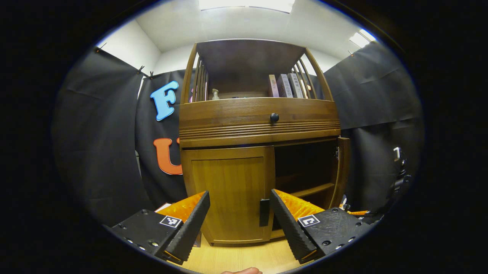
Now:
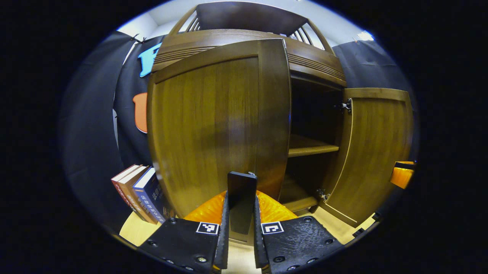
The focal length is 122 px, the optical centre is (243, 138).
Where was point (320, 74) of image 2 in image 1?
[314, 134]
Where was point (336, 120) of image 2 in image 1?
[331, 163]
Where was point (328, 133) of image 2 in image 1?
[325, 173]
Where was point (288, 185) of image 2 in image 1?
hidden
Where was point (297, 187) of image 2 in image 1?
hidden
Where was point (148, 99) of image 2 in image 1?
[182, 169]
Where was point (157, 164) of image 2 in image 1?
hidden
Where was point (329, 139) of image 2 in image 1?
[327, 178]
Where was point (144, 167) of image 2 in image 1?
hidden
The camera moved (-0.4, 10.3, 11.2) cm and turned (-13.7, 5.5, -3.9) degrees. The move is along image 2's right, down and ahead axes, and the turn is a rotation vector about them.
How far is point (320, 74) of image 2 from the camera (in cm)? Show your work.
Same point in image 1: (314, 134)
Lens distortion: too large to triangulate
Estimated depth ~ 21.8 cm
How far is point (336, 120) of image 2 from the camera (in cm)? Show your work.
Same point in image 1: (331, 163)
Lens distortion: too large to triangulate
Estimated depth ~ 30.6 cm
